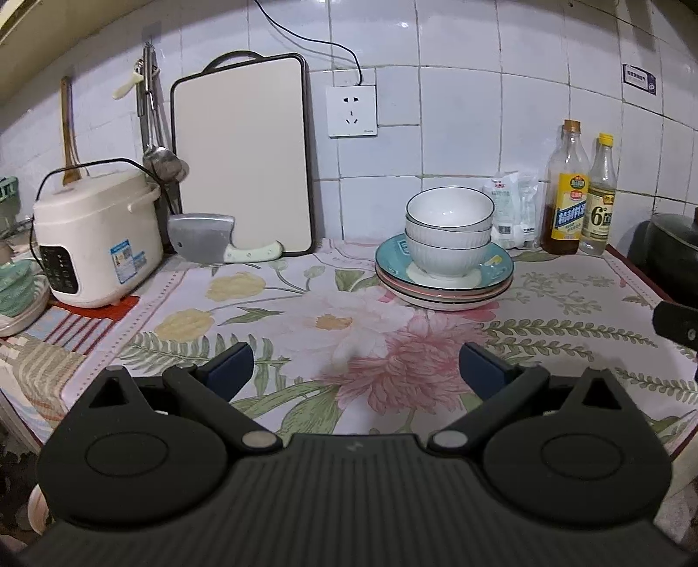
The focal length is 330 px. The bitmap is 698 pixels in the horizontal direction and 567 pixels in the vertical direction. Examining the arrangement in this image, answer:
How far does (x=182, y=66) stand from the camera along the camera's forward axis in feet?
1.598

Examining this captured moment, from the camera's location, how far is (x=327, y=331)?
396 mm

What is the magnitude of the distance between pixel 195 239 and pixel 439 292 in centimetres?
46.9

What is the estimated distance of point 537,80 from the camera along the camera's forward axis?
461 mm

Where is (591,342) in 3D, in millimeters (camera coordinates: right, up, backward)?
(303, -90, -325)

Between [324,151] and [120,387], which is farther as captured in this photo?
[324,151]

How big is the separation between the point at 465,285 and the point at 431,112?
315 mm

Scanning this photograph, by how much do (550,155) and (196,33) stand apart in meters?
0.737

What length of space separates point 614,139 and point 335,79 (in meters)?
0.592

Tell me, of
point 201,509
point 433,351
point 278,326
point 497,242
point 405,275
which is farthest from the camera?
point 497,242

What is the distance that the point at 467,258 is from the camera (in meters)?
0.399

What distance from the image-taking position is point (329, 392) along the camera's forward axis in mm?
306

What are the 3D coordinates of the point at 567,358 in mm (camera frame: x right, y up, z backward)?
(249, -101, -308)

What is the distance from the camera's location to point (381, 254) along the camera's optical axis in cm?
47.8

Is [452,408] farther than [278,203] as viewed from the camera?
No

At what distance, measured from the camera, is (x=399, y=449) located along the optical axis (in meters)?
0.057

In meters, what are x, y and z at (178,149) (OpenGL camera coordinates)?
(-0.343, 0.239, -0.540)

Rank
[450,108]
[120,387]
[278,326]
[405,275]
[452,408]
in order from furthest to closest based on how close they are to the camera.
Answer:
1. [450,108]
2. [405,275]
3. [278,326]
4. [452,408]
5. [120,387]

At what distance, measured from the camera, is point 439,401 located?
28.3 centimetres

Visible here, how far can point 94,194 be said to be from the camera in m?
0.381

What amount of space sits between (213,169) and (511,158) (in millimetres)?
566

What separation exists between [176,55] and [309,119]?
326 mm
